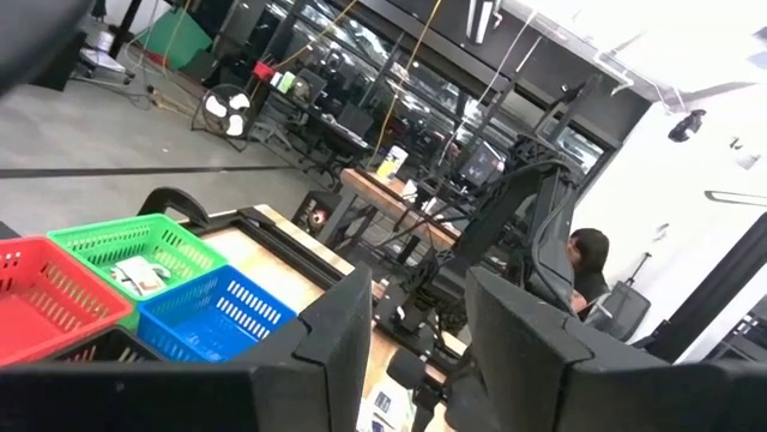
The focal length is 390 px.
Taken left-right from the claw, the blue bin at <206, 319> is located 22 cm left.
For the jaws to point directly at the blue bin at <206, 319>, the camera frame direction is down.
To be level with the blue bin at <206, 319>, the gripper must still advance 29 cm.
